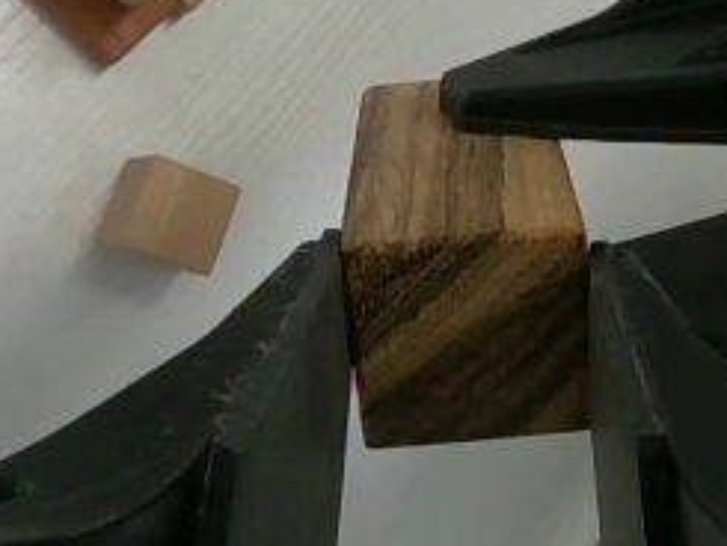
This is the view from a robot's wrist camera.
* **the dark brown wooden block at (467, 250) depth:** 13.7 cm.
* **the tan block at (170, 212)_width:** 3.6 cm.
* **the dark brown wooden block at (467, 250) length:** 4.3 cm.
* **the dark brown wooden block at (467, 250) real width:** 2.8 cm.
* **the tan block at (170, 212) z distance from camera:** 35.3 cm.
